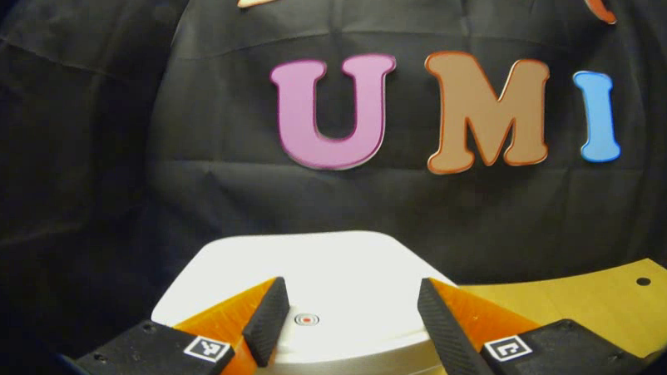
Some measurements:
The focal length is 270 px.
1. Find the depth of the spot at column 279, row 7. Tell me briefly.
570 millimetres.
2. Find the depth of the spot at column 421, row 78. Tell me briefly.
521 millimetres.
3. Find the depth of the spot at column 200, row 170. Tell me briefly.
680 millimetres.
4. Find the depth of the spot at column 436, row 189. Tell me briefly.
572 millimetres.
5. Find the depth of the spot at column 483, row 287. Tell me briefly.
534 millimetres.
6. Find the depth of the spot at column 397, row 63. Tell me briefly.
528 millimetres.
